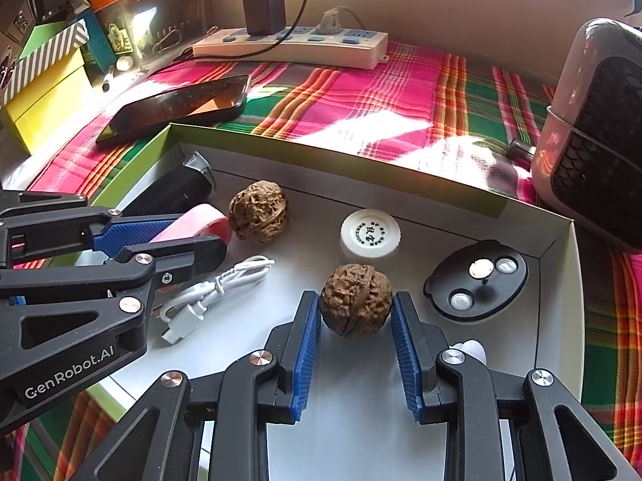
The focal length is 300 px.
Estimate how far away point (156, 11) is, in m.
0.317
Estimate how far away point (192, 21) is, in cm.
39.7
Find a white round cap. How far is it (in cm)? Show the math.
Position in the image: (370, 234)
Edges: (340, 234), (400, 234)
Apparent span = 400 - 340 = 60 px
Actual span ≈ 2.6 cm
Depth = focal length * actual span / apparent span = 300 * 2.6 / 60 = 13.0 cm
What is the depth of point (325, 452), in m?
0.090
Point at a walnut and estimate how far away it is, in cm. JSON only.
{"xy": [355, 305], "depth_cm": 10.5}
